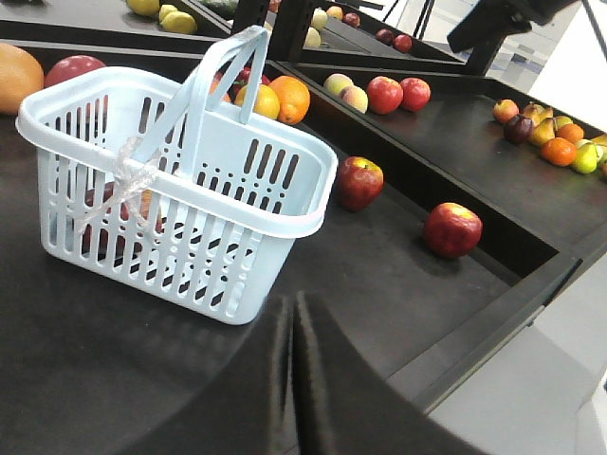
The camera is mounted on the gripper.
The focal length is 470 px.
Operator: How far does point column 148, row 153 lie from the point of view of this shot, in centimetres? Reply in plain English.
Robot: Point column 148, row 153 has a depth from the camera of 36.8 centimetres.
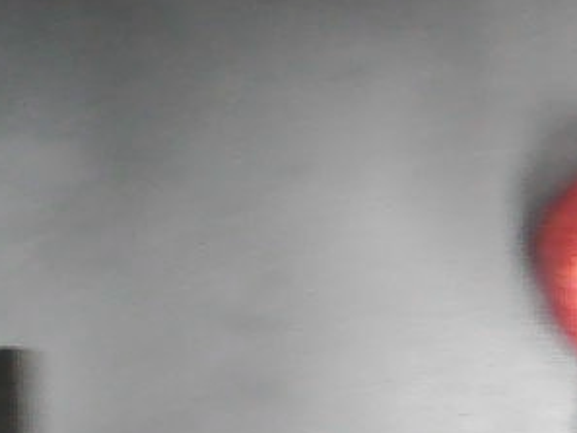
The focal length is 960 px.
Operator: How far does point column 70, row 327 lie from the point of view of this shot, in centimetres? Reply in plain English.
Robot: Point column 70, row 327 has a depth from the camera of 35.0 centimetres.
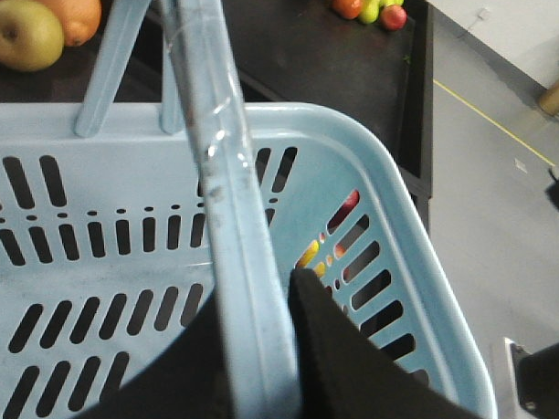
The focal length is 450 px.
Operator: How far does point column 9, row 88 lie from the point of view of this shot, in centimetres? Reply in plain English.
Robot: Point column 9, row 88 has a depth from the camera of 51.5 centimetres.
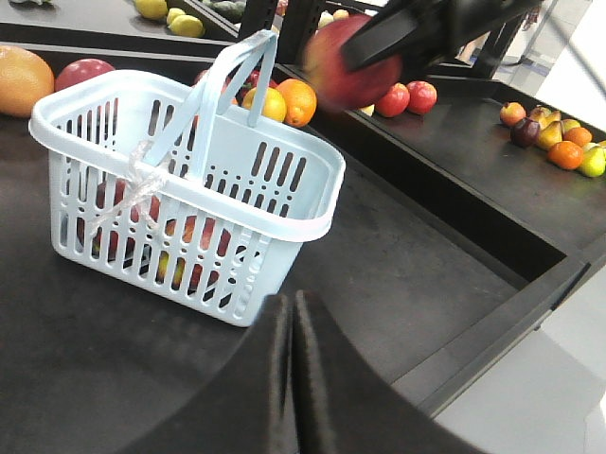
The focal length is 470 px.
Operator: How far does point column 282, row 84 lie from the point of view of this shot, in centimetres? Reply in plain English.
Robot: Point column 282, row 84 has a depth from the camera of 92.8 centimetres.
